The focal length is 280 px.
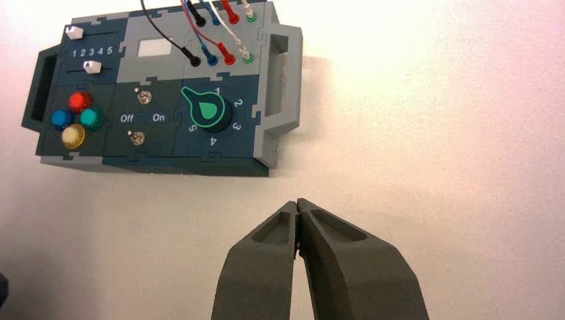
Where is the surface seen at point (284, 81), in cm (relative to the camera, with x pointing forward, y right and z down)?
(35.3, 0.3, -9.6)

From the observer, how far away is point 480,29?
37.1 centimetres

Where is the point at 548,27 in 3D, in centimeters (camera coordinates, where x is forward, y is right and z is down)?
(35.4, 33.5, -16.4)

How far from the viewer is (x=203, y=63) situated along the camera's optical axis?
0.351 metres

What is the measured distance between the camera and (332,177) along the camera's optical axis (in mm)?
370

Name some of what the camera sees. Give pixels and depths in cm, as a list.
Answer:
- box [160, 137]: 34.2 cm

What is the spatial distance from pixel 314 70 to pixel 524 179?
0.290 metres

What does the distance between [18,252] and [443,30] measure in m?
0.717

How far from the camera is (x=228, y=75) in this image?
0.339 m

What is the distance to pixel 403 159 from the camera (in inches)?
14.04

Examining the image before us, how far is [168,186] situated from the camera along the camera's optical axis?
417 millimetres

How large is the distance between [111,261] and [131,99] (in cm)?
23.8

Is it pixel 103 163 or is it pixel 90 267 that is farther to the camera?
pixel 90 267

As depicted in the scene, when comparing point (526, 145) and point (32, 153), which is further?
point (32, 153)

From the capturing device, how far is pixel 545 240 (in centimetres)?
30.8

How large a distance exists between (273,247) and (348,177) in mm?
295

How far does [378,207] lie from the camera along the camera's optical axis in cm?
35.0
